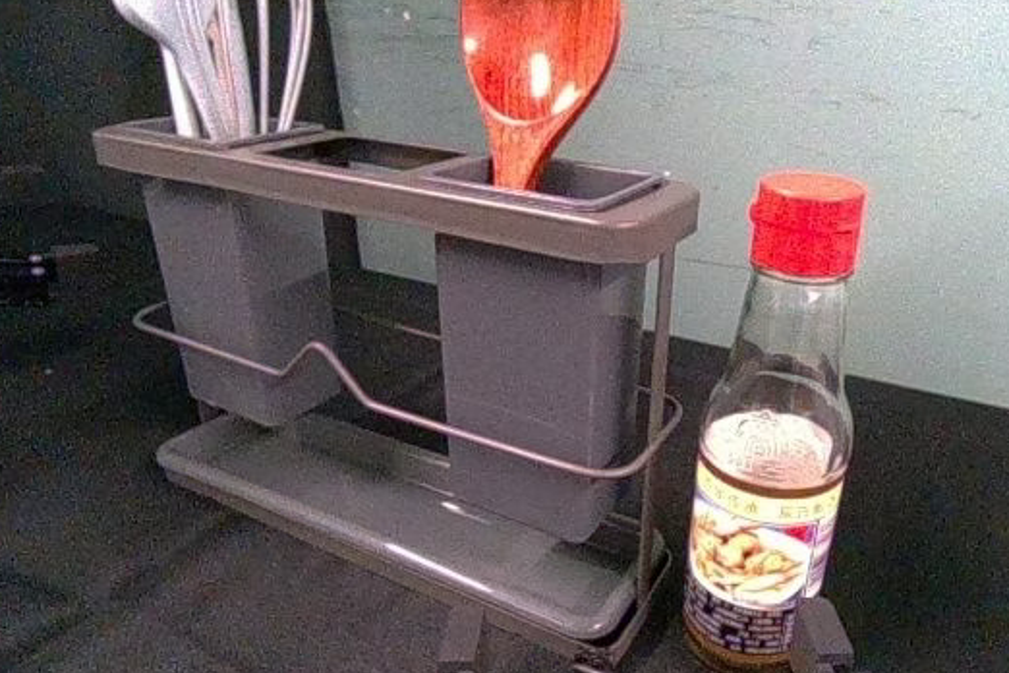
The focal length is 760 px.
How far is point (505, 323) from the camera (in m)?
0.24
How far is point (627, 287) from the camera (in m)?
0.23
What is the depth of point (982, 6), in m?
0.62
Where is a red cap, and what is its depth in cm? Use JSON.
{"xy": [807, 217], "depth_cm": 19.6}
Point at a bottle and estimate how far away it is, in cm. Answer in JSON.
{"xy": [776, 430], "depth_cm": 22.1}
